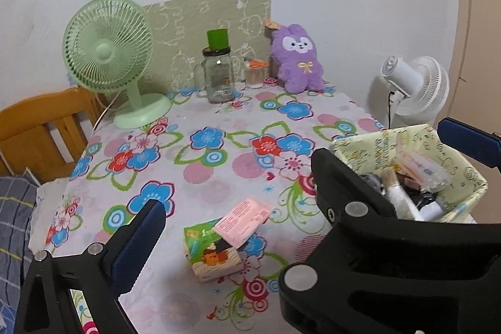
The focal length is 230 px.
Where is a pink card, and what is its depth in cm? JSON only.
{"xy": [245, 221], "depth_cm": 26.4}
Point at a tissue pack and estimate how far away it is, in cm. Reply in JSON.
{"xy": [213, 252], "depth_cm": 23.0}
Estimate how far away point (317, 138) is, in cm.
43.2
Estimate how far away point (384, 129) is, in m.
0.45
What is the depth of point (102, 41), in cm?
33.5
